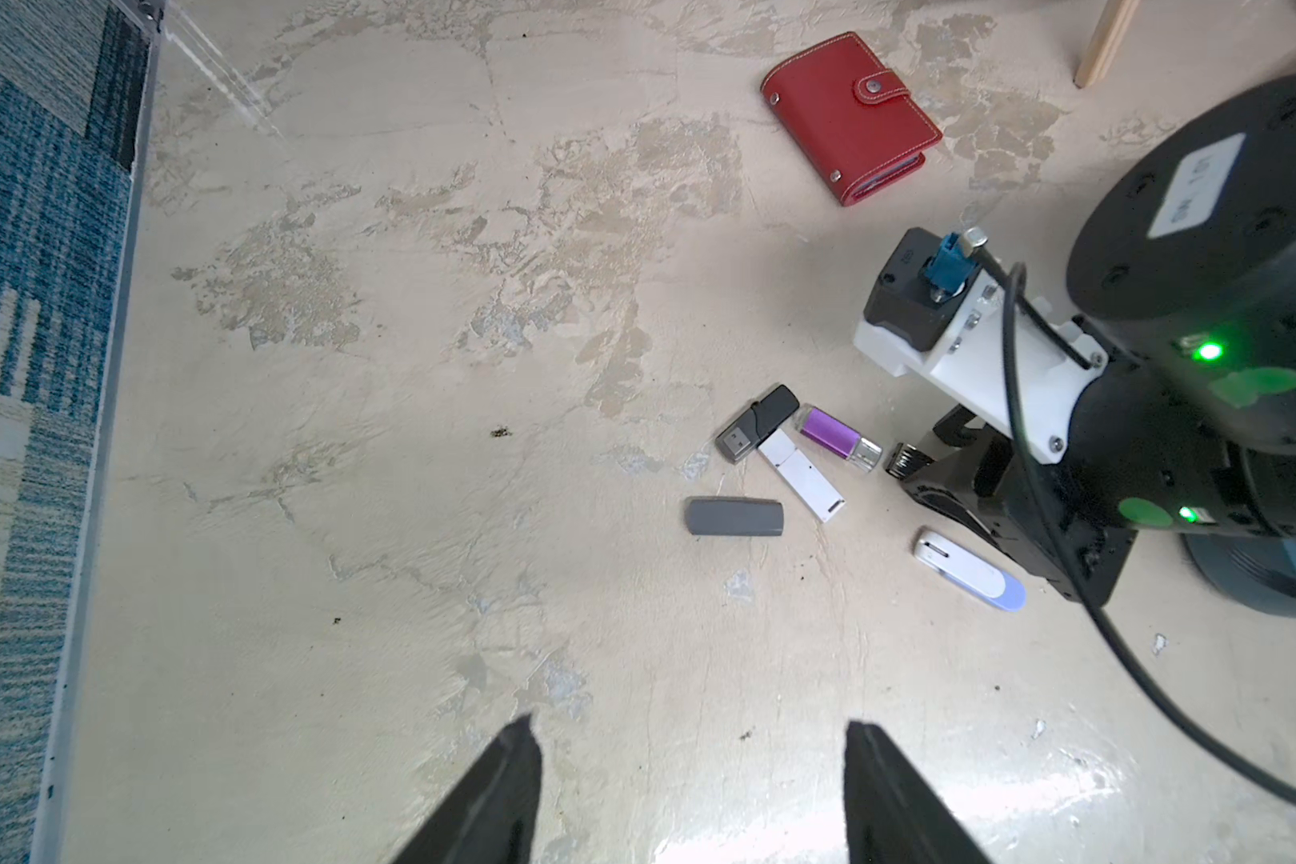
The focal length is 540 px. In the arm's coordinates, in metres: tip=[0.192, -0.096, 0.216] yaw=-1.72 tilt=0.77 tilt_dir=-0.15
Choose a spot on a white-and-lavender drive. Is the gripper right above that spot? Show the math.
White-and-lavender drive: at (969, 568)
Spot straight below the gripper: (704, 666)
Error right in the picture ~ 0.147 m
Error up in the picture ~ 0.047 m
Picture right, in the arm's axes = (cos(yaw), sin(yaw)) = (cos(-1.72), sin(-1.72)) = (-0.149, -0.989)
Picture up, in the arm's axes = (-sin(yaw), cos(yaw)) = (0.989, -0.149)
Move = error right * picture right + error up * picture up = 0.147 * (-0.149, -0.989) + 0.047 * (0.989, -0.149) = (0.025, -0.152) m
New position = tip + move = (0.192, -0.096) + (0.025, -0.152) = (0.217, -0.248) m
Distance to move = sqrt(0.025**2 + (-0.152)**2) = 0.154 m
Lined up (within 0.02 m)? 0.154 >= 0.02, so no
